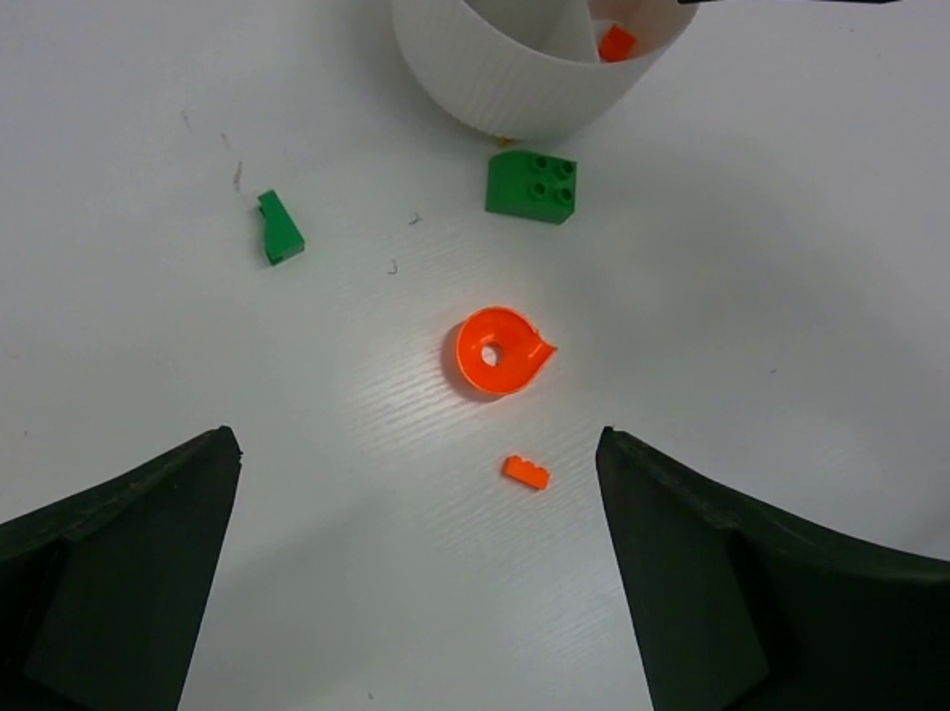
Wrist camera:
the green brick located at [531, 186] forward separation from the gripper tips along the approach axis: 22.0 centimeters
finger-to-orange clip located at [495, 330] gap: 19.9 centimeters
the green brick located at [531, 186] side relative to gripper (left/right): Right
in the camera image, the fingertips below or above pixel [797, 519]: Above
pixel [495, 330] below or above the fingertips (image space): Above
